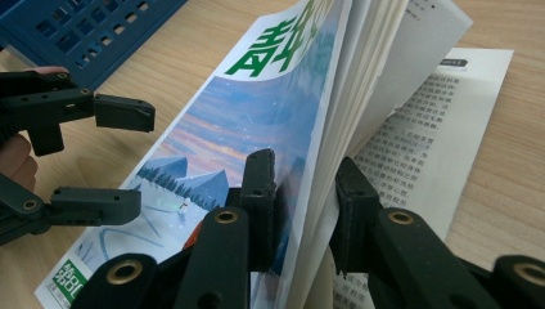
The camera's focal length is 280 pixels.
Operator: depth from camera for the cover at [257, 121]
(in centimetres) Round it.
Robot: 19 cm.
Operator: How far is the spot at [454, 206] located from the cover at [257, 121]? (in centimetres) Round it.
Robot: 12 cm.
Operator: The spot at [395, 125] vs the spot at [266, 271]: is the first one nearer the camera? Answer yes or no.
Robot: No.
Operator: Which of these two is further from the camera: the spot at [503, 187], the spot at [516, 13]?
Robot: The spot at [516, 13].
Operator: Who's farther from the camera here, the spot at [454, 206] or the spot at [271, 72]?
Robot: The spot at [271, 72].
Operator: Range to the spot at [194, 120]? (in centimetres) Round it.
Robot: 22 cm.
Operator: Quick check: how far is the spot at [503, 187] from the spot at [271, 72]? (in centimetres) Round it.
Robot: 16 cm.
